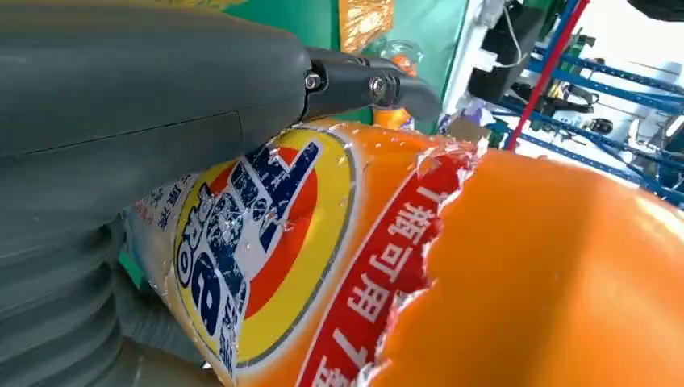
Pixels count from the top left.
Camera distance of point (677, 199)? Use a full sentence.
From where the picture was taken, point (677, 199) is about 209.7 cm away.
